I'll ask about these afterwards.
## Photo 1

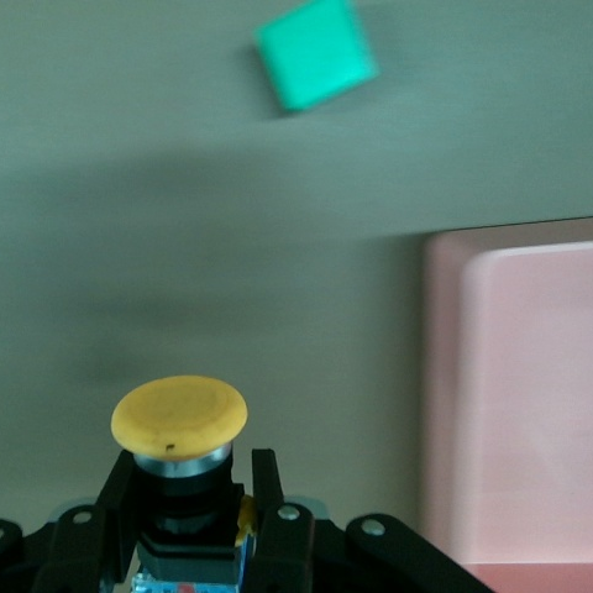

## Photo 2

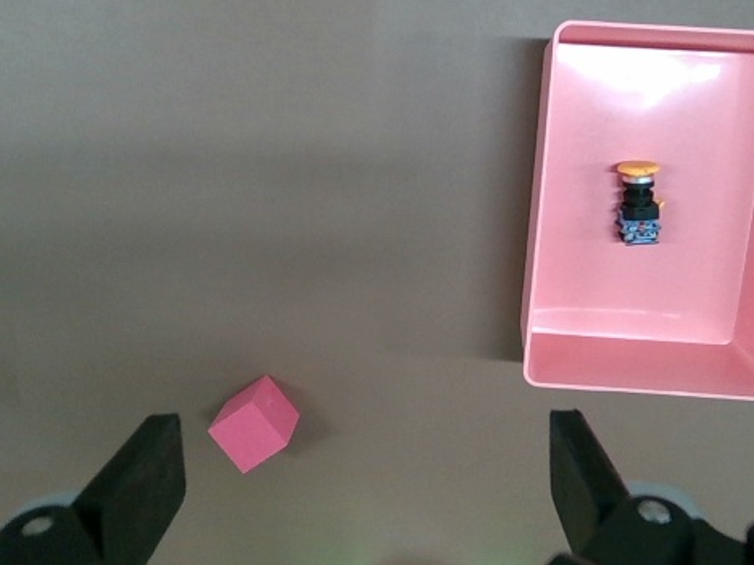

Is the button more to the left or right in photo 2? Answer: right
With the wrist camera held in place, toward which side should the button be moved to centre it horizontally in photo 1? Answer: right
